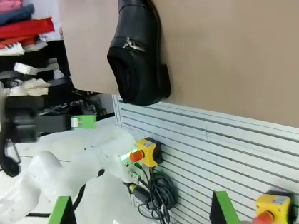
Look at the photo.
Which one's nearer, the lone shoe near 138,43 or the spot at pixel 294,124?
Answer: the spot at pixel 294,124
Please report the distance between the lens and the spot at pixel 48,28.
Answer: 194.3 centimeters
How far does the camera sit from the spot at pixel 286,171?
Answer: 49.5 centimeters
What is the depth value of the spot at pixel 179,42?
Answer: 48.0 centimeters
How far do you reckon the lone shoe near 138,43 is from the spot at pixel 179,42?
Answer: 7.8 centimeters
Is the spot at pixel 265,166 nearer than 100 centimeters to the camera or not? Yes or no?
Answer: yes
